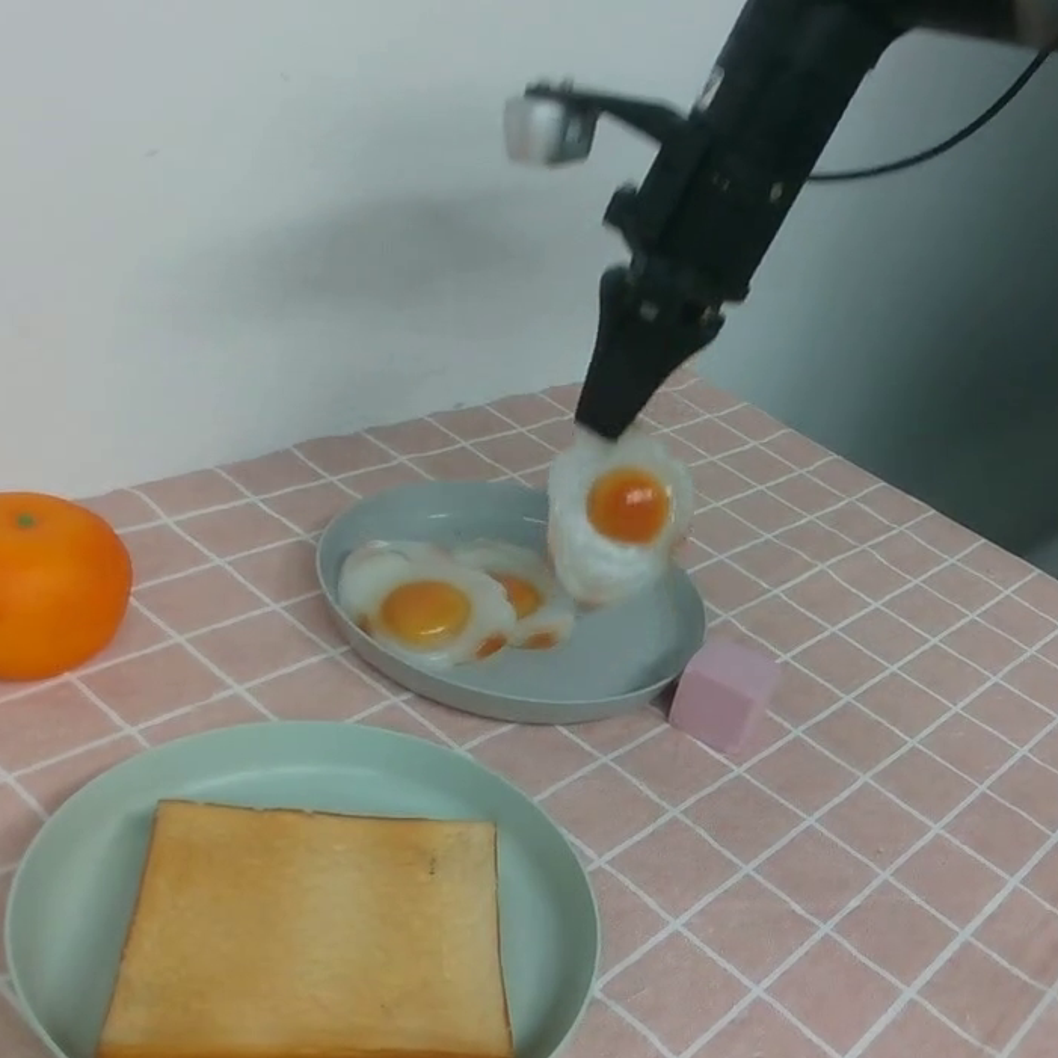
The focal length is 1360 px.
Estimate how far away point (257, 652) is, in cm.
60.1
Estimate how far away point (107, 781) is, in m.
0.484
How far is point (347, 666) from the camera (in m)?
0.613
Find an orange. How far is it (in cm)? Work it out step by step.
Pixel: (20, 563)
Endpoints: (5, 680), (32, 494)
Apparent size = √((32 − 5)² + (680 − 494)²) = 188 px
Actual size ≈ 7.1 cm
Distance from the camera = focal length × actual size ÷ apparent size = 1360 × 7.1 ÷ 188 = 51.4 cm
